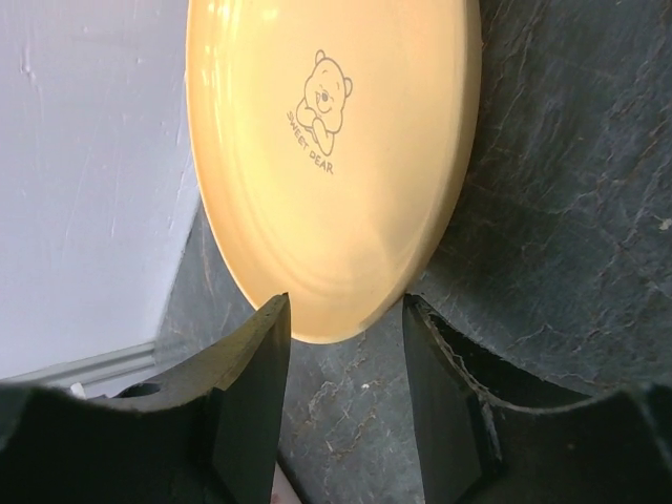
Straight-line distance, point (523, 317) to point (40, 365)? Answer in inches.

24.0

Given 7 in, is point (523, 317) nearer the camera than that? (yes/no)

yes

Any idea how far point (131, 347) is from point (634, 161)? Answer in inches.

25.5

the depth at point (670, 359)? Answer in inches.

4.1

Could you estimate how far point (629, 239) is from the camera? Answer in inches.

4.3

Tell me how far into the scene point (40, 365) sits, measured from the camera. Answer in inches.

22.2

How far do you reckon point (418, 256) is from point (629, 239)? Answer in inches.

2.5

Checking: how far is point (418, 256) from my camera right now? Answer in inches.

6.1

